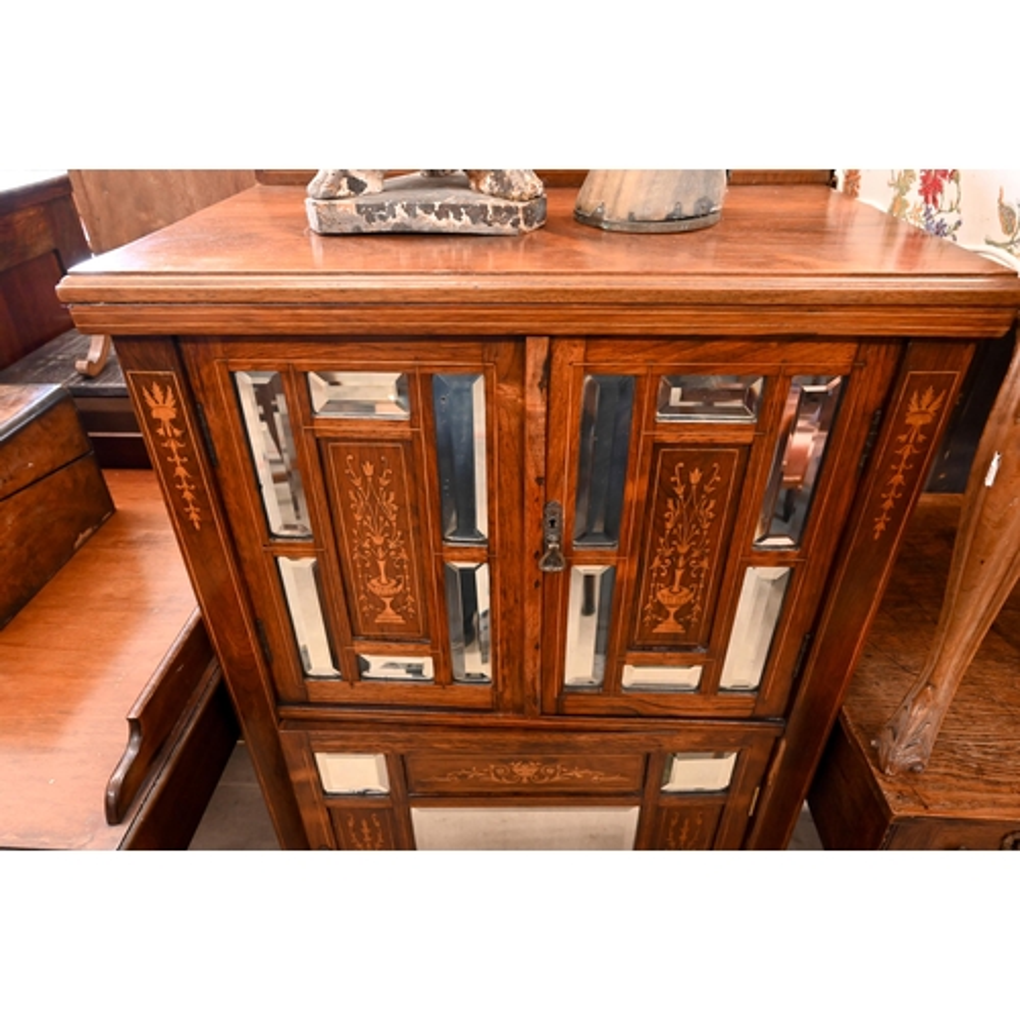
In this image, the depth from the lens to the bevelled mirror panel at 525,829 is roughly 124.0 cm.
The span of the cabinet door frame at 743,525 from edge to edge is 29.0 cm.
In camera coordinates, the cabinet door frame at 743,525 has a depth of 95.0 cm.
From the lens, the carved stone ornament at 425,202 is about 90.4 cm away.
